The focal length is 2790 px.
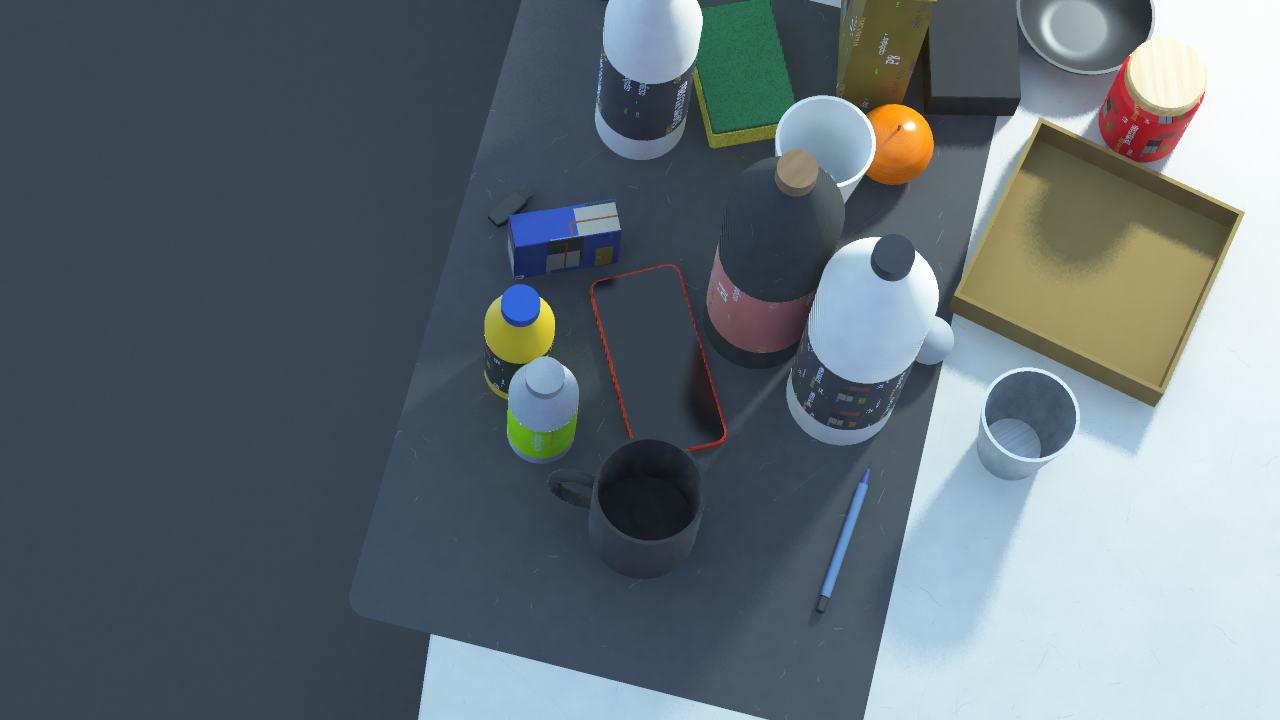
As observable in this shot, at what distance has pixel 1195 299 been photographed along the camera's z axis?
2.31 m

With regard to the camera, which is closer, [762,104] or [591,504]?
[591,504]

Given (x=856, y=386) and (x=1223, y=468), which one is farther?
(x=1223, y=468)

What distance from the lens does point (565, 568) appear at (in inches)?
86.92

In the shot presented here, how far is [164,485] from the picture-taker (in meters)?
2.91

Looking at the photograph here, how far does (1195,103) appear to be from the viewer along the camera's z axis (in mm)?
2262

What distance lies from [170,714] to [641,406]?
81.8 cm

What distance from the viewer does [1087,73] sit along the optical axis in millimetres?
2339

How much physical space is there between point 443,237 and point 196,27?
0.37m

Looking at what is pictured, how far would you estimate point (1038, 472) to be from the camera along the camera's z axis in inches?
88.85

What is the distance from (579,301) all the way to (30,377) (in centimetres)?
88.6

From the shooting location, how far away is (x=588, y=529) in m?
2.22

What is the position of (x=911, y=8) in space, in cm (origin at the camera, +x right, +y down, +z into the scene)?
(21.2, -27.4, 217.8)

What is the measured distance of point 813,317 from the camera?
6.845ft

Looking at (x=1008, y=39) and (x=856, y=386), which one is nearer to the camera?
(x=856, y=386)

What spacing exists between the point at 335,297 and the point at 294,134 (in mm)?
196

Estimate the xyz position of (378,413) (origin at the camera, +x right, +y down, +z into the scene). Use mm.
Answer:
(-276, 56, 2947)
